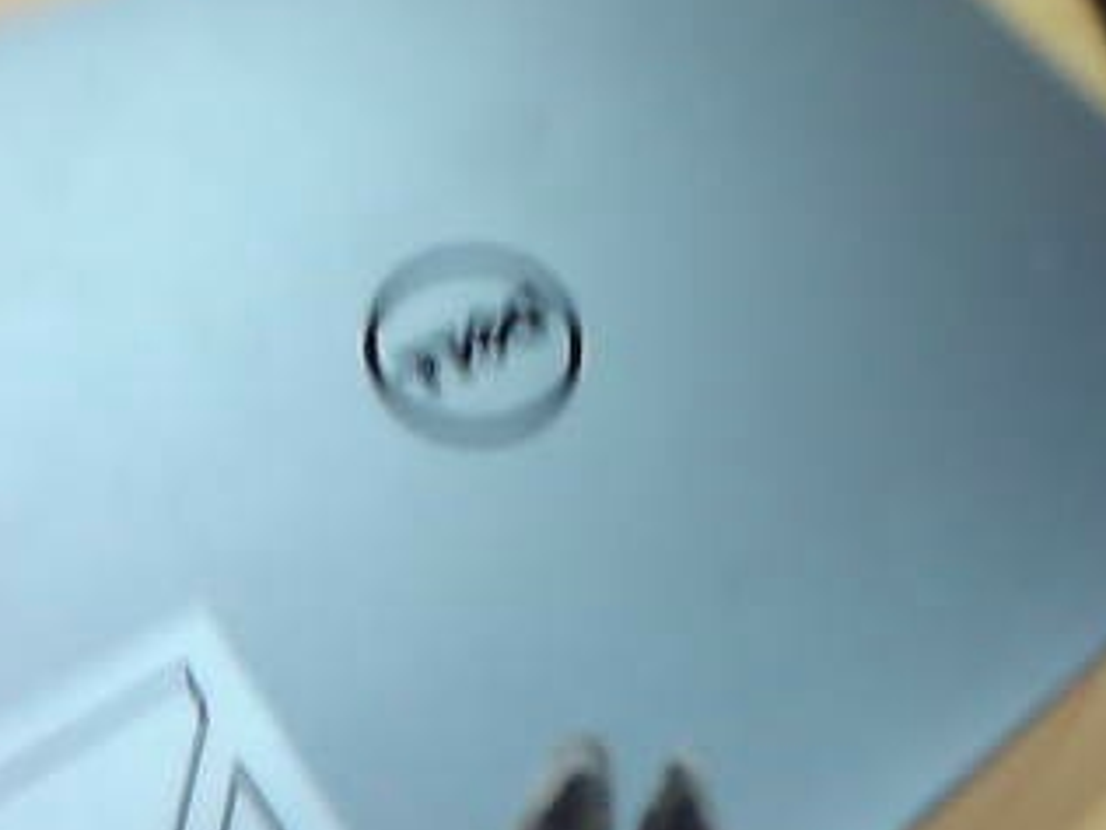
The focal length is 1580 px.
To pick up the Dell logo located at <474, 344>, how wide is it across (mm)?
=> About 39 millimeters.
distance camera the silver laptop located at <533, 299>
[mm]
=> About 306 millimeters.
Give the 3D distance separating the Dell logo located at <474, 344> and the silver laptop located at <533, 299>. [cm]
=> About 1.6 centimeters.
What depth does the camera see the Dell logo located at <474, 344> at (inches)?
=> About 11.7 inches.
